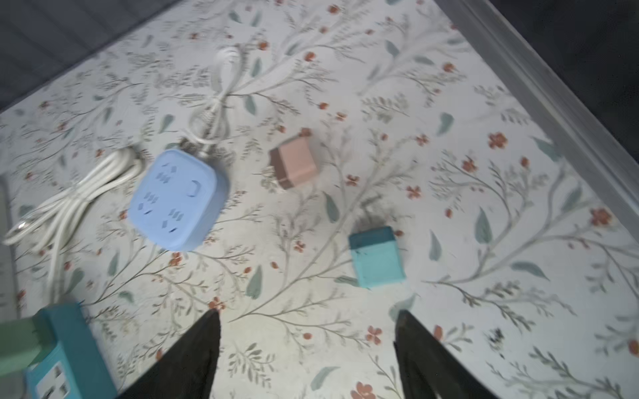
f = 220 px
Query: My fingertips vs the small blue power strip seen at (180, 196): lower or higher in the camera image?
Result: lower
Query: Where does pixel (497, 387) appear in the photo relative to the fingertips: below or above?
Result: below
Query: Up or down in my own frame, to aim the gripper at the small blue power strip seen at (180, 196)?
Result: down
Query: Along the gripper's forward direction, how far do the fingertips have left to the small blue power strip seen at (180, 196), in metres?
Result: 0.164
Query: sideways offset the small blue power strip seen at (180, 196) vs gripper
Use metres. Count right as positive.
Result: -0.139
